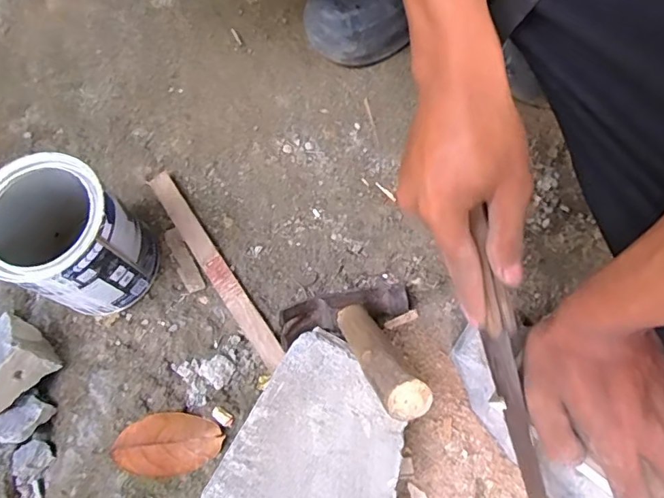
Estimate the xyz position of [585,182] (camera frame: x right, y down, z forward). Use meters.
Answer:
(0.180, -0.047, 0.358)

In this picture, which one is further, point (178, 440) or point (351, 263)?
point (351, 263)

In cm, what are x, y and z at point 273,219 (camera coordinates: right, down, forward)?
(-6.2, -3.2, 52.3)

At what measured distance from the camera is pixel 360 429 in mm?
380

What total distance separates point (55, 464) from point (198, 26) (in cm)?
51.0

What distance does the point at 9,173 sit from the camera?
0.398 meters

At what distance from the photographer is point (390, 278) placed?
1.678 feet

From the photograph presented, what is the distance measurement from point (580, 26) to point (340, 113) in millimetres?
284

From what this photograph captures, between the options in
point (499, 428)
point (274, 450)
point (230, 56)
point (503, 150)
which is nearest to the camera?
point (503, 150)

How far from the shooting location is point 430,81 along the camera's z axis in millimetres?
296

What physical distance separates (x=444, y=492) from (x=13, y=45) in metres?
0.697

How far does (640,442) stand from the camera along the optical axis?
30.3 centimetres

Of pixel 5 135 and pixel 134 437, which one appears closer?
pixel 134 437

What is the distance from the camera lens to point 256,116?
0.565 m

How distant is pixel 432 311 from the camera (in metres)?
0.487

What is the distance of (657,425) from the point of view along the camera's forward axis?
1.008 ft

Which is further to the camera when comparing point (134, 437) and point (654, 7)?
point (134, 437)

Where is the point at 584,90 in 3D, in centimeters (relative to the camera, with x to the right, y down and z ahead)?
(16.3, -10.3, 32.5)

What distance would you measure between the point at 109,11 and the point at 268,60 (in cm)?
21.7

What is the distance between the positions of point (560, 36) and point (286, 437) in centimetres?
34.3

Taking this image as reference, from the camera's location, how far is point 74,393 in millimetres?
460

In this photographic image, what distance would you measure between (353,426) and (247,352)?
150 millimetres

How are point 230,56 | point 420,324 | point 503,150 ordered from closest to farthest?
point 503,150
point 420,324
point 230,56
